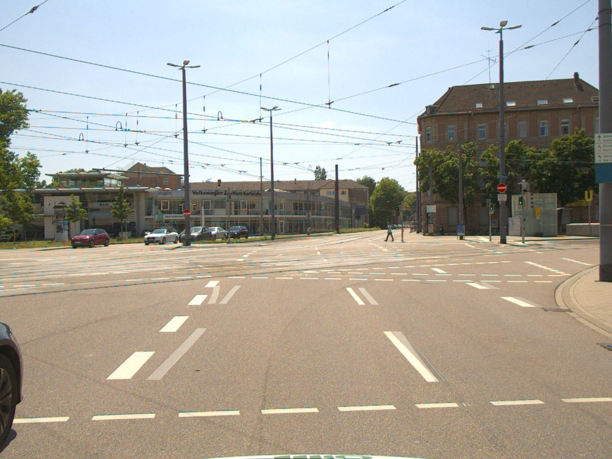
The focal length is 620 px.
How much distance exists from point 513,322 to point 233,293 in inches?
241

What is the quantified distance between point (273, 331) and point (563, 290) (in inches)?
342

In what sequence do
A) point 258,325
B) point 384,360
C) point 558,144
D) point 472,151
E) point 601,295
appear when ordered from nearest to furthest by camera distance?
point 384,360 → point 258,325 → point 601,295 → point 558,144 → point 472,151

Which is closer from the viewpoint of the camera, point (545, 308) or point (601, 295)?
point (545, 308)

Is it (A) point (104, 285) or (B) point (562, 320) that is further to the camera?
(A) point (104, 285)

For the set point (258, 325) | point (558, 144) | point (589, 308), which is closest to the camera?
point (258, 325)

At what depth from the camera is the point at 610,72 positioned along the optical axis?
16619 mm

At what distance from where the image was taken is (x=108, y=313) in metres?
10.8

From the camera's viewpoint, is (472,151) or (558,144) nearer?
(558,144)

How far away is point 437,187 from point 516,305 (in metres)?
66.8

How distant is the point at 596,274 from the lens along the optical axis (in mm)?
18224

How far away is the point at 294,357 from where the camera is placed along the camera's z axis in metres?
7.39

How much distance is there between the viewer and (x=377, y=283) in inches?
633

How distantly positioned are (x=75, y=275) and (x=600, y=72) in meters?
16.0

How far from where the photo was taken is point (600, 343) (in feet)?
28.3

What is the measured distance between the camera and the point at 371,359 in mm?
7298

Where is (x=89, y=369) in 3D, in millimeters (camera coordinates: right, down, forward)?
(-2349, 1450, 6660)

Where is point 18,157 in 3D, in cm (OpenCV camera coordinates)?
(-3319, -797, 7041)

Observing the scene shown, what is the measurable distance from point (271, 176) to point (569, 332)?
204 ft

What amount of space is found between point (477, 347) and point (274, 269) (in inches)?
476

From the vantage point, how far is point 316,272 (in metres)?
18.7

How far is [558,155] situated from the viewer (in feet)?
237

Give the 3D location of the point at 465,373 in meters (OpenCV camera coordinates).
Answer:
(1.70, 1.47, 6.63)
